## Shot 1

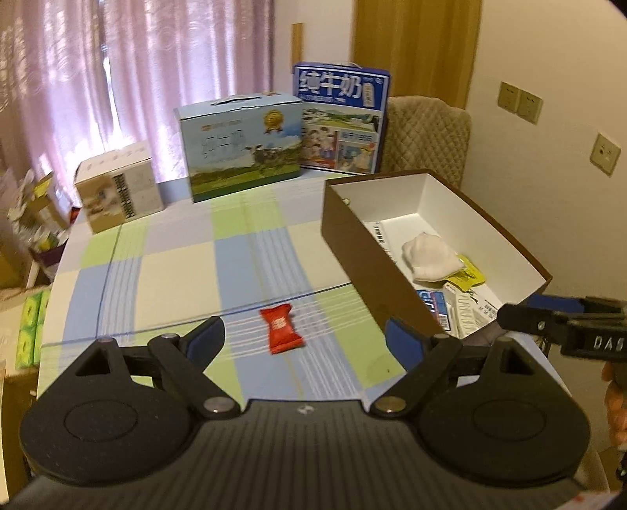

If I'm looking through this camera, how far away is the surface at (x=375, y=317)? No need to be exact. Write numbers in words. four hundred seventeen millimetres
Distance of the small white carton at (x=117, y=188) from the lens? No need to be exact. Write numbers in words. five hundred four millimetres
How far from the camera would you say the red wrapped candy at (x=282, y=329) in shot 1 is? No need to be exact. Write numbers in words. three hundred seventy-eight millimetres
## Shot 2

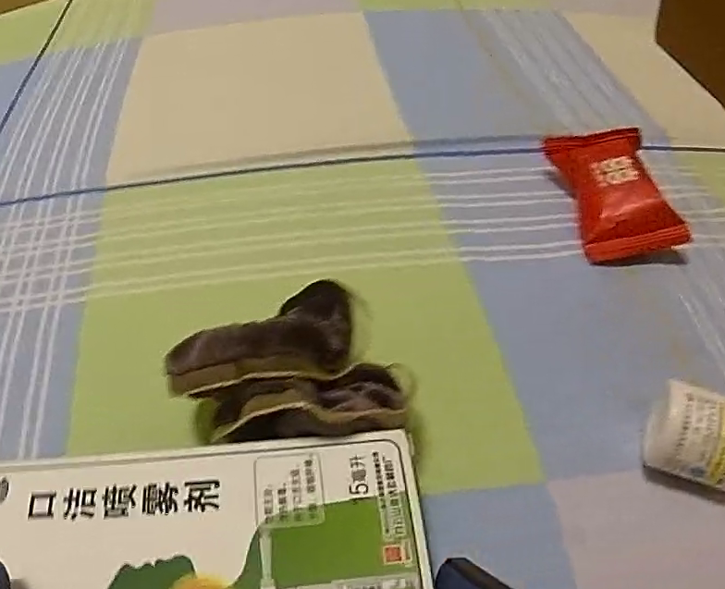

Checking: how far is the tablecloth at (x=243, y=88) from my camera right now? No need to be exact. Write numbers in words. three hundred sixty-two millimetres
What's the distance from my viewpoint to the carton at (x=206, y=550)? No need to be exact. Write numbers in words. one hundred forty-five millimetres
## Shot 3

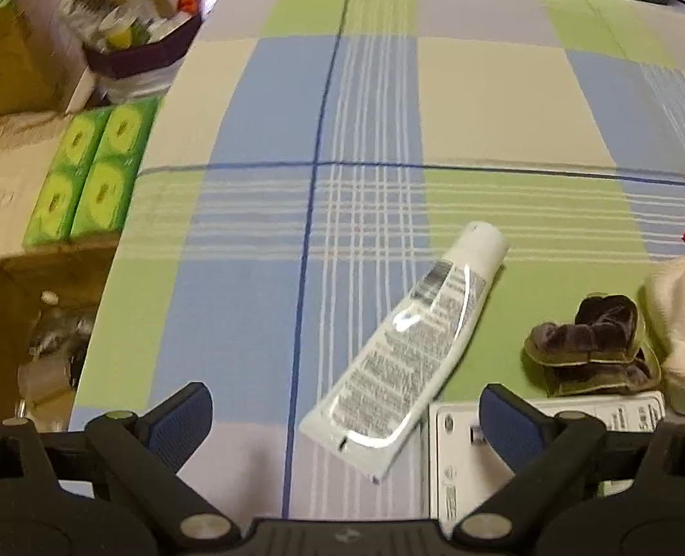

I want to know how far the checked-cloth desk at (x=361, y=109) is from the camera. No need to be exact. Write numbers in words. three hundred thirty-nine millimetres
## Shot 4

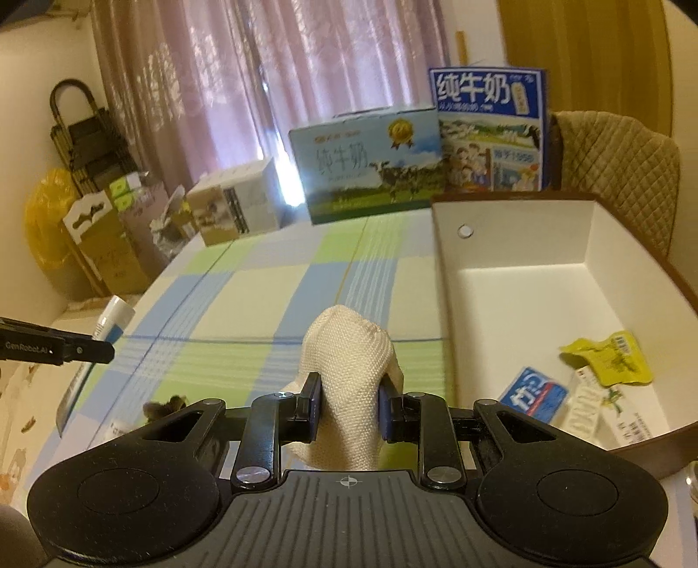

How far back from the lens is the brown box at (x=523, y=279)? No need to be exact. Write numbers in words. four hundred millimetres
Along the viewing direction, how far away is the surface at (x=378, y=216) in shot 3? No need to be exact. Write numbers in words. two hundred eighty-four millimetres
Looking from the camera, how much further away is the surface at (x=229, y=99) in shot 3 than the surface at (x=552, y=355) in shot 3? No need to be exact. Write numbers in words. one hundred fifty-nine millimetres
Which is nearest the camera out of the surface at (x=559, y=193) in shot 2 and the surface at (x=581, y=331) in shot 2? the surface at (x=581, y=331) in shot 2
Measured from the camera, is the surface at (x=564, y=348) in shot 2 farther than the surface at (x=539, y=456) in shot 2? yes
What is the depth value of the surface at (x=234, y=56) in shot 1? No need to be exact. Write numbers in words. one thousand one hundred eighty-one millimetres
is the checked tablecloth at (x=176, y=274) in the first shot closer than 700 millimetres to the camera yes
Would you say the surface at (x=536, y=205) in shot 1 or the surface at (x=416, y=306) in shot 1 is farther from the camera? the surface at (x=536, y=205) in shot 1
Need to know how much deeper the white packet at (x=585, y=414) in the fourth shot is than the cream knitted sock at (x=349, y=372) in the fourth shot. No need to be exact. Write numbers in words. seventy-three millimetres
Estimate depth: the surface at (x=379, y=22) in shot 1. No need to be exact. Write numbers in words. five hundred ninety millimetres
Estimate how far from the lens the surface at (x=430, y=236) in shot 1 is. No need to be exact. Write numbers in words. four hundred fifty-nine millimetres
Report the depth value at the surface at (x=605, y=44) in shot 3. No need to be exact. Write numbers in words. three hundred ninety-six millimetres
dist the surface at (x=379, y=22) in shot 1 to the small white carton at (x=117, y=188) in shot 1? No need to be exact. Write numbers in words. seven hundred sixty-three millimetres
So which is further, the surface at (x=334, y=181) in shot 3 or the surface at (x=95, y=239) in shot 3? the surface at (x=95, y=239) in shot 3
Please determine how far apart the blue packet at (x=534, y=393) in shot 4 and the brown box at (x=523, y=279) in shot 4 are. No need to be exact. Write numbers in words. two hundred twelve millimetres
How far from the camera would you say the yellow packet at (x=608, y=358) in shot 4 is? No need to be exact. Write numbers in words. two hundred forty-six millimetres
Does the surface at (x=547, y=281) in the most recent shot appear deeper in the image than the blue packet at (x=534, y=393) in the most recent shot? yes
